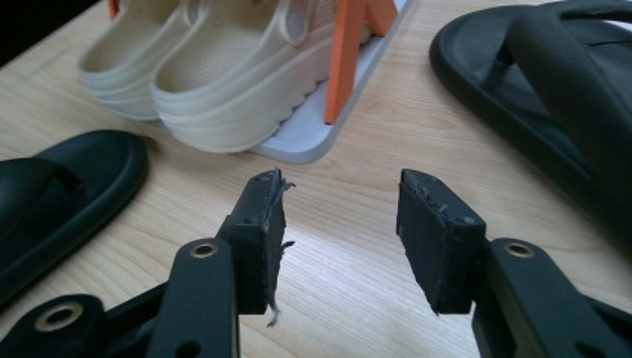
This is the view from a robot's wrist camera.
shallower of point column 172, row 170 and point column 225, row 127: point column 225, row 127
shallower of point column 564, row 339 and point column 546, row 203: point column 564, row 339
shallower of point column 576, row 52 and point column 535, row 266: point column 535, row 266
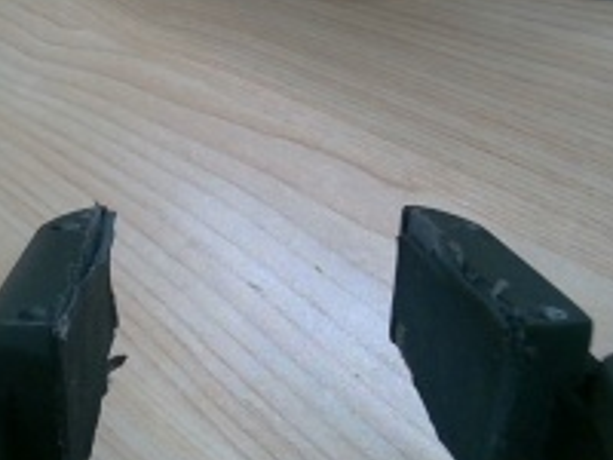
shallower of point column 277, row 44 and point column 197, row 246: point column 197, row 246
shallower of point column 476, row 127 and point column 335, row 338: point column 335, row 338
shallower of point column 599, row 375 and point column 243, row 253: point column 599, row 375
